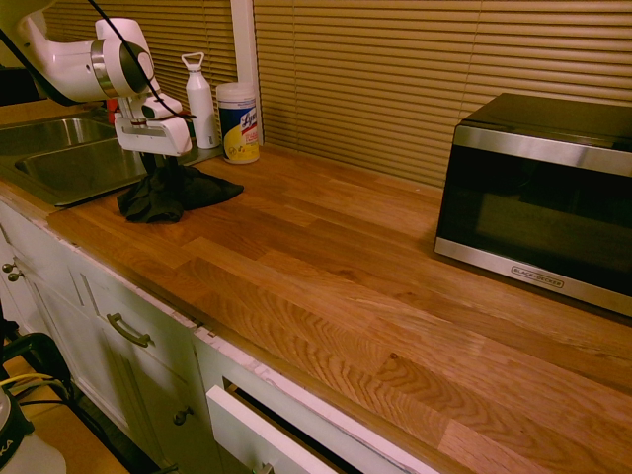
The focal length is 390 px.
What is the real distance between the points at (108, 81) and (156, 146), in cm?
17.4
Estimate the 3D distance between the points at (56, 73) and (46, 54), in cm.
2.9
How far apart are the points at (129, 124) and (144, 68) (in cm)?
17.4
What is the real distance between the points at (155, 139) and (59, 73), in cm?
19.9
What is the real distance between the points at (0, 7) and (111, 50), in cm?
16.4
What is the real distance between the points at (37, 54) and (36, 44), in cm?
1.5
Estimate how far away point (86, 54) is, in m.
0.643
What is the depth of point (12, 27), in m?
0.532
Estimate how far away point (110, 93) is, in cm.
68.1
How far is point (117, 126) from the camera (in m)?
0.856
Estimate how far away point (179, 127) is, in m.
0.780
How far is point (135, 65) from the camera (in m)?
0.666
